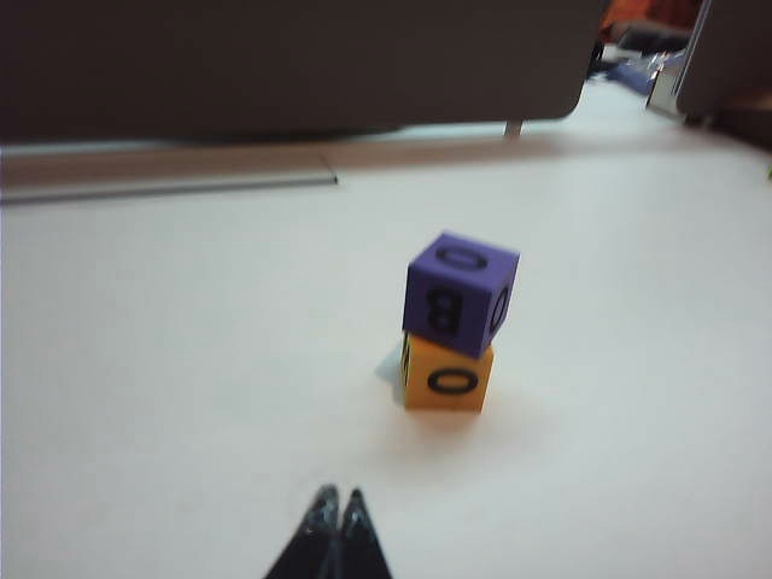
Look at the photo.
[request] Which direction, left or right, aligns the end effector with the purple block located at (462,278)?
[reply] Right.
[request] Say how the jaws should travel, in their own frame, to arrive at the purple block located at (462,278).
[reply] Right: 4.4 cm, down: 6.1 cm and forward: 20.5 cm.
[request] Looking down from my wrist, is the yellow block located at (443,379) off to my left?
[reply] No.
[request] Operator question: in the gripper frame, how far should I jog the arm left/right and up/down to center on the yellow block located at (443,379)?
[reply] Right: 3.6 cm and down: 13.1 cm.
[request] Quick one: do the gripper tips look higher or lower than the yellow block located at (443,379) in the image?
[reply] Lower.
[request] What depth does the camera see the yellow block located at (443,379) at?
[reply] 33.6 cm.
